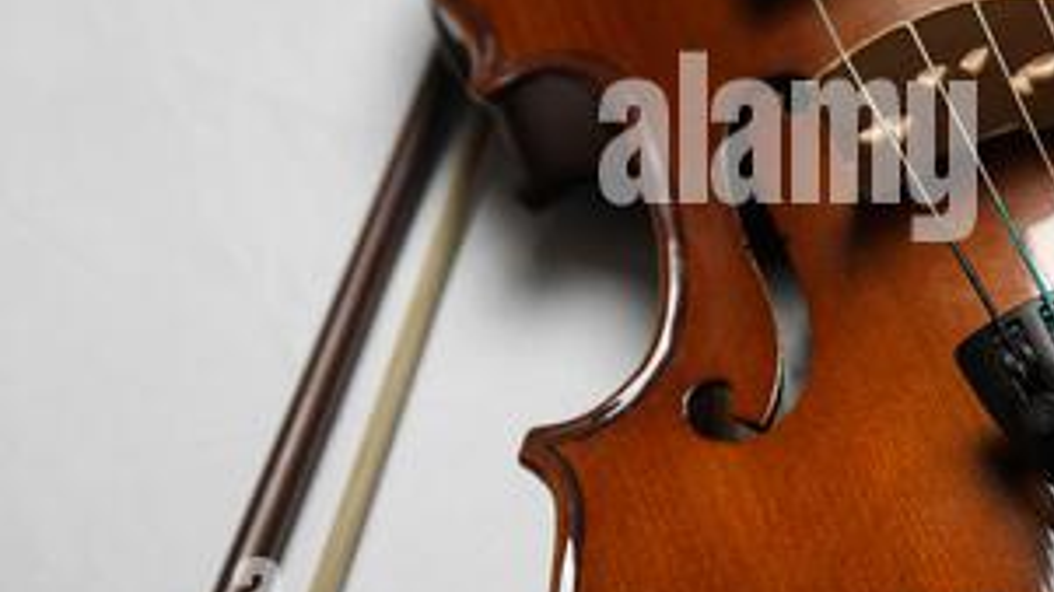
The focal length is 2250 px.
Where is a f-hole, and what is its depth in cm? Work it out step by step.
Position in the image: (782, 317)
Opposite edges: (744, 439), (782, 85)
Size in pixels = √((782 - 744)² + (439 - 85)²) = 356 px
Real size ≈ 5.5 cm
Depth = focal length × real size / size in pixels = 2250 × 5.5 / 356 = 34.8 cm
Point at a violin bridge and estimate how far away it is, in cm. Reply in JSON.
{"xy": [985, 61], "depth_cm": 34.2}
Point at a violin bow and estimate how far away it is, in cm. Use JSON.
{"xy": [323, 380], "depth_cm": 41.0}
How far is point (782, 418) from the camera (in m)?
0.329
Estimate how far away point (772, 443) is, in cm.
32.5
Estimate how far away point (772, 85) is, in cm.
37.6
